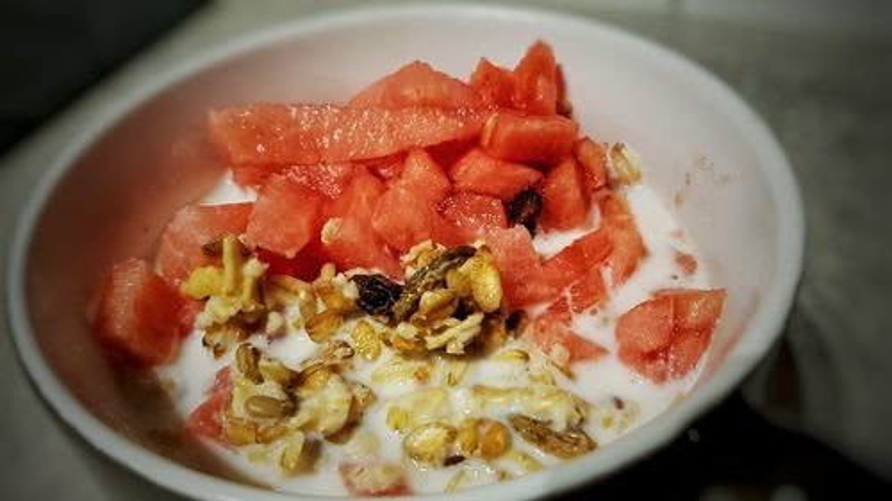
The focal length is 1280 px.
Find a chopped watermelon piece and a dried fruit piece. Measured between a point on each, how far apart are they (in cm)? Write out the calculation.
Chopped watermelon piece: pixel (330, 132), depth: about 24.9 cm
Dried fruit piece: pixel (429, 280), depth: about 22.3 cm
Difference across the image: about 3.4 cm
Depth difference = 24.9 - 22.3 = 2.6 cm
Distance = sqrt(difference across the image^2 + depth difference^2) = sqrt(3.4^2 + 2.6^2) = 4.3 cm
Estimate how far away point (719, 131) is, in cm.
23.8
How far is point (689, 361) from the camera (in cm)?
22.3
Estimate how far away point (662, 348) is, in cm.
22.5
